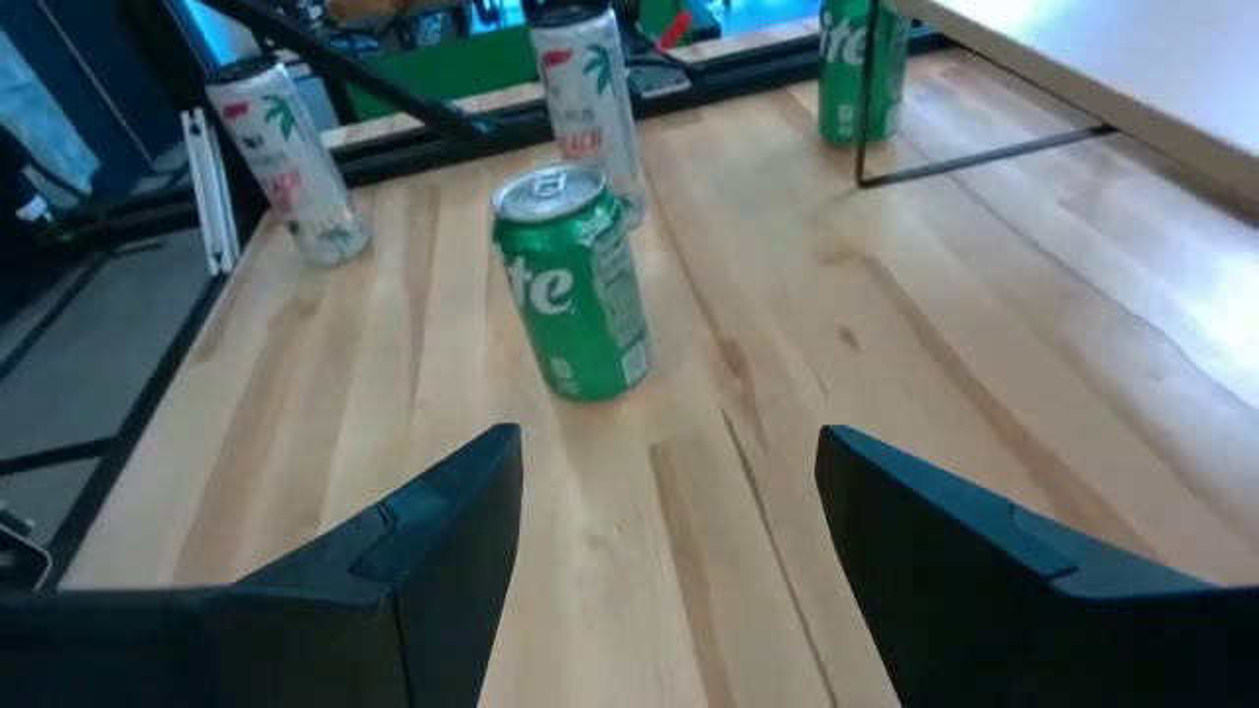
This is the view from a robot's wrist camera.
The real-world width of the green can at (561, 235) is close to 60mm.
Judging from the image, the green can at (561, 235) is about 125mm long.
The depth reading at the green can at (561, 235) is 289mm.
